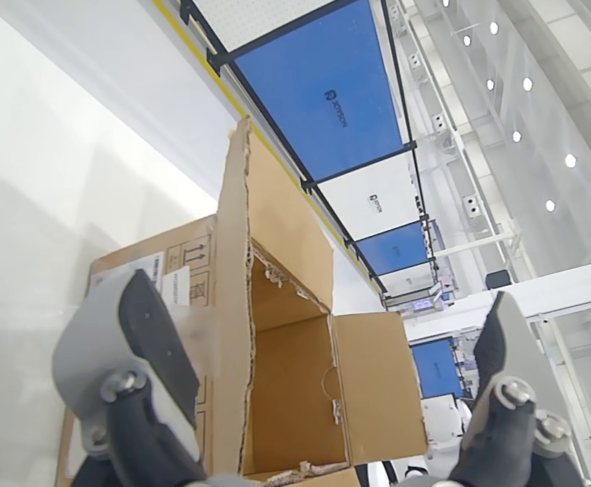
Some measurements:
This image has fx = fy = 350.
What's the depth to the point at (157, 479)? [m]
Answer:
Somewhere near 0.065 m.
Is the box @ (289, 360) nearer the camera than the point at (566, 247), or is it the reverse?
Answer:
The box @ (289, 360) is the nearer one.
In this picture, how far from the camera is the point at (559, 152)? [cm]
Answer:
I'd estimate 519.5 cm.
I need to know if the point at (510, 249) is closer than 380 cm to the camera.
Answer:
no
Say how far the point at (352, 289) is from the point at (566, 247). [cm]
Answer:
About 424.1 cm apart.
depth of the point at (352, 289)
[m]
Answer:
4.036 m or so.
